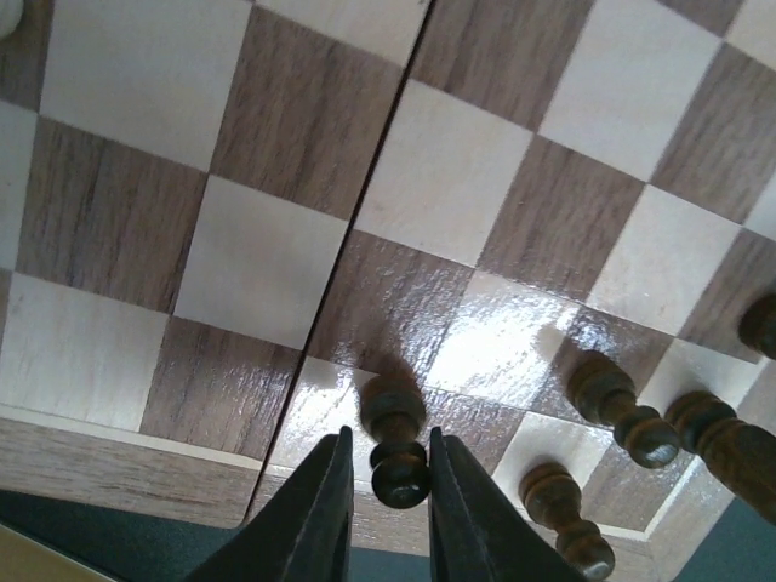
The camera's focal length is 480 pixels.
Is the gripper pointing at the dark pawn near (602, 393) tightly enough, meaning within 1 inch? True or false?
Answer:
false
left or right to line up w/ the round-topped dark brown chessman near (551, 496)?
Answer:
Easy: right.
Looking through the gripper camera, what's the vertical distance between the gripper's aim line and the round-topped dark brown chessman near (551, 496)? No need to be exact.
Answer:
That's 1 inch down, gripper frame.
